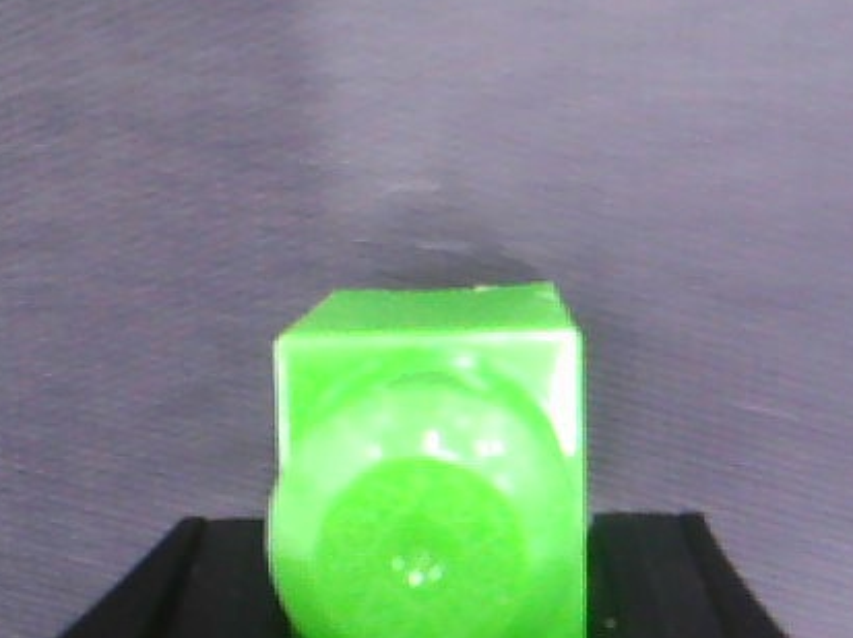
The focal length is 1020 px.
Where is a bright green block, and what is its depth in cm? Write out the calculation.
Position in the image: (428, 515)
Opposite edges: (271, 565), (583, 558)
Size in pixels = sqrt((583 - 271)**2 + (565 - 558)**2) = 312 px
Physical size ~ 2.9 cm
Distance = focal length * physical size / size in pixels = 1020 * 2.9 / 312 = 9.5 cm
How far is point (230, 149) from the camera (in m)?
0.140
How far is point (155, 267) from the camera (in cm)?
14.3
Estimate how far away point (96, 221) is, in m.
0.143
